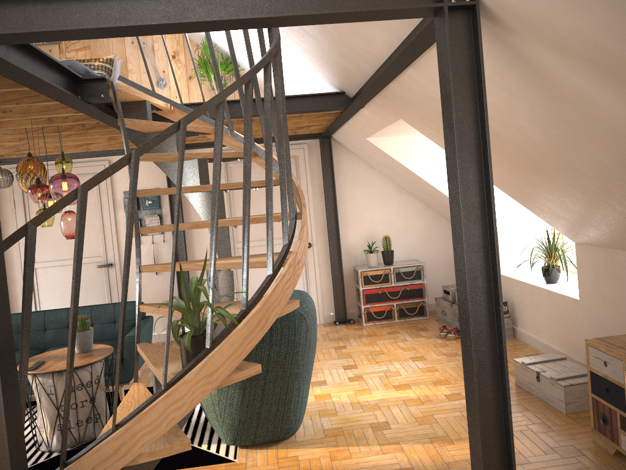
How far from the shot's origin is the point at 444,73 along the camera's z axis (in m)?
2.15

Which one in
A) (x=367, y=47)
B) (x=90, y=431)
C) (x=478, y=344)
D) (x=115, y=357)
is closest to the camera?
(x=478, y=344)

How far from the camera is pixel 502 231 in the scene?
584cm

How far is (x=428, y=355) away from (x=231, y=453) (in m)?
2.37

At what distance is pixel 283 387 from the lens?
359 cm

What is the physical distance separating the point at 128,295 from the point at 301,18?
5.47 meters

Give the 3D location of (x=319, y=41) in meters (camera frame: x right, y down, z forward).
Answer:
(0.04, -1.18, 3.76)

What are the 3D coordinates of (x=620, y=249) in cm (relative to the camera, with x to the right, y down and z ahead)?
(217, 26, 382)

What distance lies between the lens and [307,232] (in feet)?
10.4

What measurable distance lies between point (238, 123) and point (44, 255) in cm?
327

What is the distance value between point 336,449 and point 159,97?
291cm

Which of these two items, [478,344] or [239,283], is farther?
[239,283]

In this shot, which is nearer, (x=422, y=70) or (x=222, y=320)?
(x=222, y=320)

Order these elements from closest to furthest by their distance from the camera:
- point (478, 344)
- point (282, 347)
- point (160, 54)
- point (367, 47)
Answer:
1. point (478, 344)
2. point (367, 47)
3. point (282, 347)
4. point (160, 54)

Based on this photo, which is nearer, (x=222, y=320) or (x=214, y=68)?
(x=222, y=320)

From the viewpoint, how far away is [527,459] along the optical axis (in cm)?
319

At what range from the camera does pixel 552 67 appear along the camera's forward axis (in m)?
2.22

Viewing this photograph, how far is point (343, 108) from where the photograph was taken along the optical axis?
4527mm

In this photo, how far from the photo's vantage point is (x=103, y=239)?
6642 mm

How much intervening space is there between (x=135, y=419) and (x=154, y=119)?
2780 mm

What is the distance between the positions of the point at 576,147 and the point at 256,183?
1909 millimetres

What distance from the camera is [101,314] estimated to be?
5.28 meters

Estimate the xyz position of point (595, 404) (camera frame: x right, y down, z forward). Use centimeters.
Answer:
(171, 117, 328)
